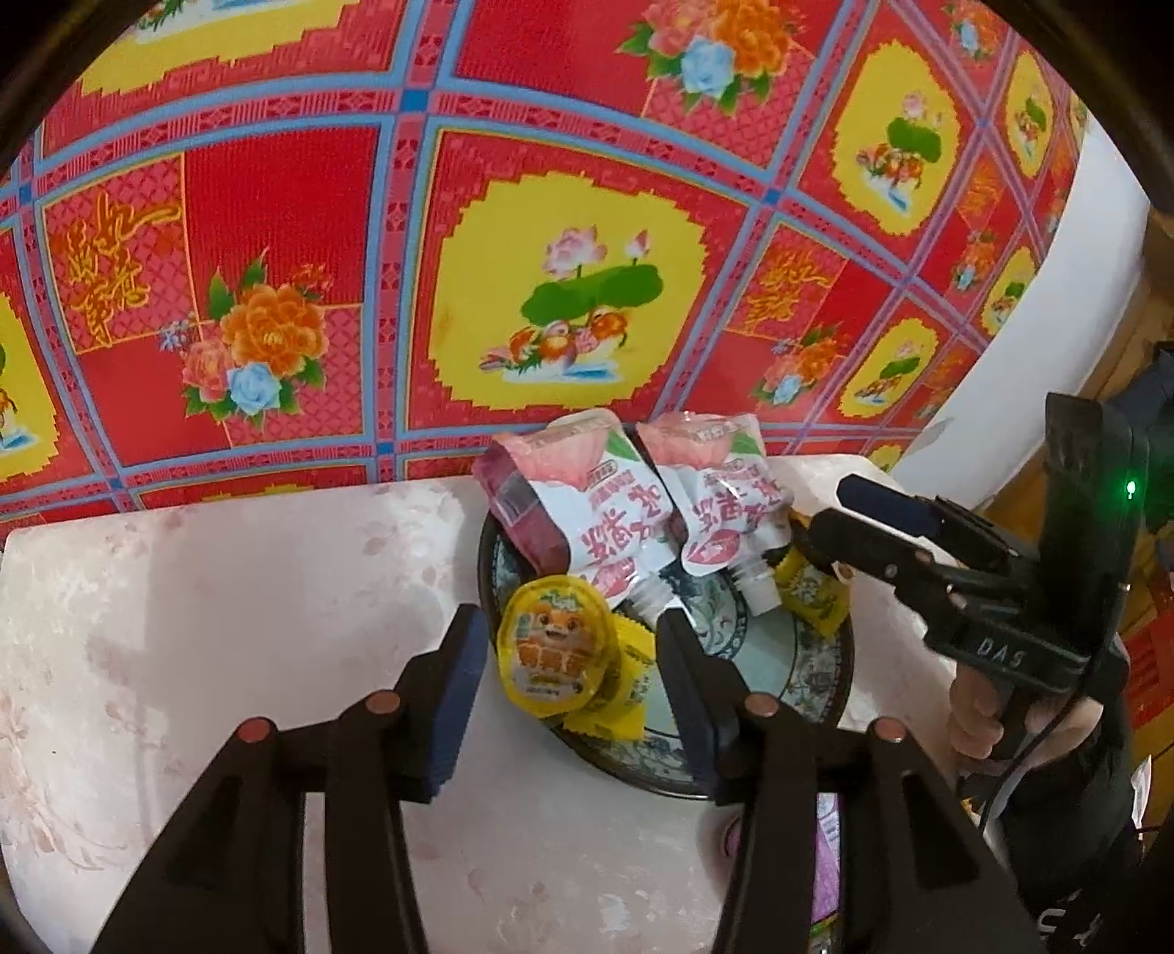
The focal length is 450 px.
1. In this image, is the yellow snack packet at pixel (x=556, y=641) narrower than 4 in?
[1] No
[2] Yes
2
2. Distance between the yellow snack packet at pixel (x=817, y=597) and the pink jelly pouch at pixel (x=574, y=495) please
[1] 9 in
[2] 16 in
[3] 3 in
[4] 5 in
4
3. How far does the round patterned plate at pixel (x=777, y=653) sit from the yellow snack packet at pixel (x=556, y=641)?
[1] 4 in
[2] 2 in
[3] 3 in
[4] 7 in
1
